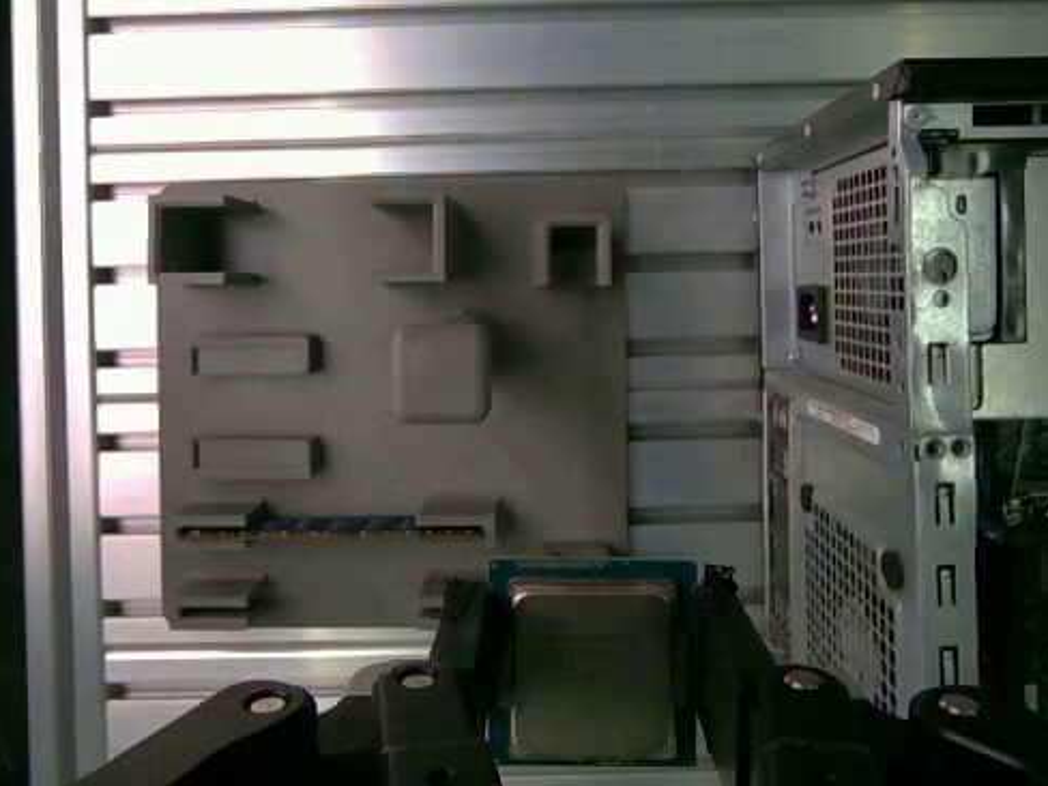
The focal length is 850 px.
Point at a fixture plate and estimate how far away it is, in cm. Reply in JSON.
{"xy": [396, 381], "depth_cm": 25.7}
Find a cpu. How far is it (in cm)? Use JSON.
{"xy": [591, 671], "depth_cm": 14.3}
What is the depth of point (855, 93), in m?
0.266
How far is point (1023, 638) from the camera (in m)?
0.384
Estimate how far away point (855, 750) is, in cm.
9.0
